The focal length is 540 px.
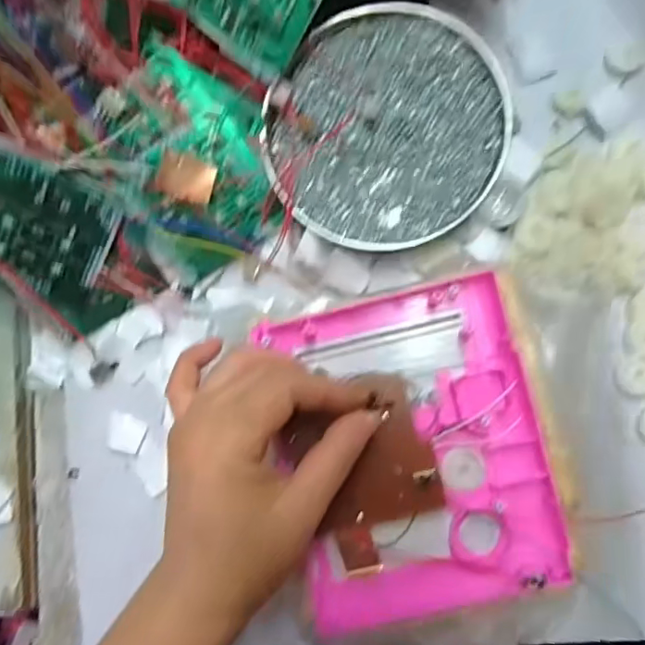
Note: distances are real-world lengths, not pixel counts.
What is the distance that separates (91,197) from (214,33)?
0.365ft

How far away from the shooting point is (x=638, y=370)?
301mm

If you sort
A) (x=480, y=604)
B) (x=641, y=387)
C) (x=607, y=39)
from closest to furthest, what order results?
(x=480, y=604) → (x=641, y=387) → (x=607, y=39)

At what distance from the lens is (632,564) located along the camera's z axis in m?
0.29

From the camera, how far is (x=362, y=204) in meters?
0.33

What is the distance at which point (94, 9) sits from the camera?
291 millimetres

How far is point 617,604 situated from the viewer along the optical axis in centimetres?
28.5

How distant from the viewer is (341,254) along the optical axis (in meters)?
0.31

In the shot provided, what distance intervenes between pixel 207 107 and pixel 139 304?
120mm

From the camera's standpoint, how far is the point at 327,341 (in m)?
0.29

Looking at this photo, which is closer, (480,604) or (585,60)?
(480,604)

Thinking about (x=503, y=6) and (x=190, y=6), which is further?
(x=503, y=6)

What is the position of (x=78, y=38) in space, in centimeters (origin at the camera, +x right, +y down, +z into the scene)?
(-12.2, -14.1, 29.1)

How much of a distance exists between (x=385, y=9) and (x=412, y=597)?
1.067 feet

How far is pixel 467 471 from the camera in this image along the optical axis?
0.28m

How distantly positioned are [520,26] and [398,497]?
28.7 cm

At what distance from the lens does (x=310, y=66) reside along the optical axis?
32.9 cm

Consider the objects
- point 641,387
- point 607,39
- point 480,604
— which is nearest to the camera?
point 480,604

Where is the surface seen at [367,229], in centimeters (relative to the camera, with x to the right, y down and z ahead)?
(2.7, -5.2, 32.4)

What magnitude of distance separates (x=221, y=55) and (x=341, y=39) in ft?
0.23

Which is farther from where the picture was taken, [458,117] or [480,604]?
[458,117]

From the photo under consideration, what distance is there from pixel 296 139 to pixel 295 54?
0.05 m

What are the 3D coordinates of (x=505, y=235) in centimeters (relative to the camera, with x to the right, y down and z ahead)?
(10.7, -4.9, 31.9)
